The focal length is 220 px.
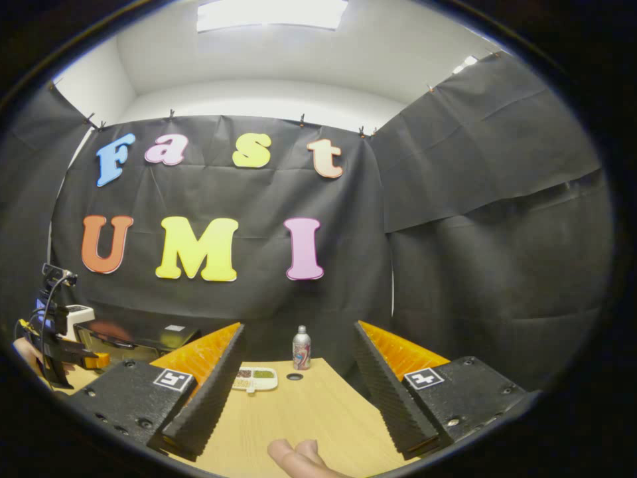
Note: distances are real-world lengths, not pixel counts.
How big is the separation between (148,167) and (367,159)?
123.8cm

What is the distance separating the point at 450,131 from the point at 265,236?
3.238 ft

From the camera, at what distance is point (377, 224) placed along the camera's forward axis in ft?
3.568

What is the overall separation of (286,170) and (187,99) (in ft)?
5.323

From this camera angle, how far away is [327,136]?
1174 millimetres

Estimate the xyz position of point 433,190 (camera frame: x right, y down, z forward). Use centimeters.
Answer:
(50.0, -23.6, 80.0)

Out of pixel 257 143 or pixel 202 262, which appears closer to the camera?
pixel 202 262

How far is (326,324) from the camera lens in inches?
35.61

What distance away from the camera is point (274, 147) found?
1041 millimetres

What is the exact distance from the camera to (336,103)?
179.6 centimetres

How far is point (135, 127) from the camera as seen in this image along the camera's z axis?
0.737 m

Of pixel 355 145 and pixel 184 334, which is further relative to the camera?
pixel 355 145

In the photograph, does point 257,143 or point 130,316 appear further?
point 257,143

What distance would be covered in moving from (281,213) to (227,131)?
639mm

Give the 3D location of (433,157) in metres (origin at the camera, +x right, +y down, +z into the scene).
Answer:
(0.524, -0.411, 0.786)

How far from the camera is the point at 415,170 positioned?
90.1 centimetres

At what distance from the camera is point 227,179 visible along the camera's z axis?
91.2cm

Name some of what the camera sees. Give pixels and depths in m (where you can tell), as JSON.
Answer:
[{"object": "oven", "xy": [135, 335]}, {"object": "slim bottle", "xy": [301, 347], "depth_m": 0.648}, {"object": "small dark cap", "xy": [294, 376], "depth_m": 0.573}, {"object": "divided snack dish", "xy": [254, 379], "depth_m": 0.508}]
